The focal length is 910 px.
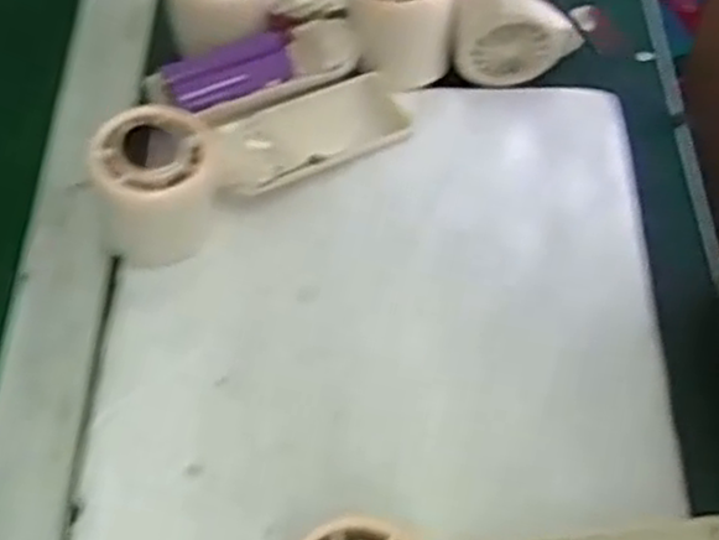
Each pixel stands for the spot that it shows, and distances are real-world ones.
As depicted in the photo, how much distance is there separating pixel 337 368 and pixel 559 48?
0.711ft

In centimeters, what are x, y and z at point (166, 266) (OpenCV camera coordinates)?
(-9.2, -0.1, 43.2)

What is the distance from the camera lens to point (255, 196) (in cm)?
44.3

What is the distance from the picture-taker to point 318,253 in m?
0.435

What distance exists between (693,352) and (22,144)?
1.396ft

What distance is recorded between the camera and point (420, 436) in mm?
391

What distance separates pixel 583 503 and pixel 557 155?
0.186m

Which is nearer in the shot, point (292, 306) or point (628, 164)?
point (292, 306)

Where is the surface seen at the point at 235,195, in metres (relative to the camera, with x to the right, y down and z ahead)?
(-0.061, -0.037, 0.444)

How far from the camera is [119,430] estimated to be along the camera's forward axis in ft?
1.283

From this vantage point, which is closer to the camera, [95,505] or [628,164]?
[95,505]

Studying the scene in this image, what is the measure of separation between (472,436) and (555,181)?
14.7 centimetres

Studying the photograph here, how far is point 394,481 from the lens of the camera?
380 mm

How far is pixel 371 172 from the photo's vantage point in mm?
455

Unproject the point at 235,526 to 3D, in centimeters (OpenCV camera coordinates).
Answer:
(-5.1, 10.5, 37.1)

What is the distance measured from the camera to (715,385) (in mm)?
409

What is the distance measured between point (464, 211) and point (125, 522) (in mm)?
214

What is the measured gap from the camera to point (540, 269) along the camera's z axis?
437 mm

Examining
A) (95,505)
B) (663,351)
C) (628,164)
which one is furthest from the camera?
(628,164)

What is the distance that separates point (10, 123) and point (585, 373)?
395 mm

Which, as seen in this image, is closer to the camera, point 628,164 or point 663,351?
point 663,351

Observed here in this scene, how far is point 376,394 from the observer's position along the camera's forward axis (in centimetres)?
40.3

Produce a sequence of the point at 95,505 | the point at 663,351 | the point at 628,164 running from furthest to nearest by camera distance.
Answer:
1. the point at 628,164
2. the point at 663,351
3. the point at 95,505
